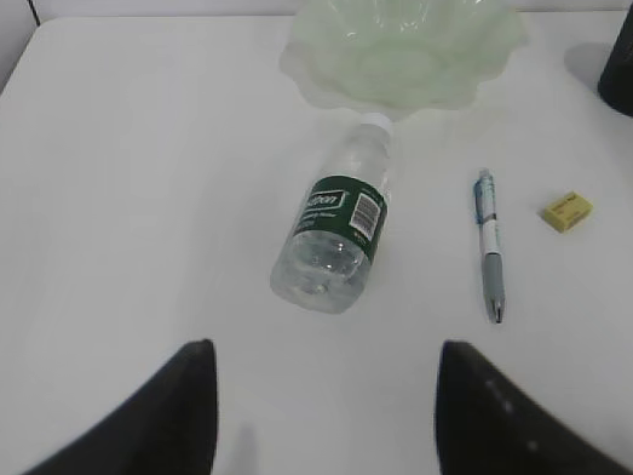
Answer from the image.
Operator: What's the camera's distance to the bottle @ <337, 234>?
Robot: 37.8cm
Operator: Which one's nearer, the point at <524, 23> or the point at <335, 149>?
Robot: the point at <335, 149>
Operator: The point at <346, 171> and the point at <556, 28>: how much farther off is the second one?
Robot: 21.6cm
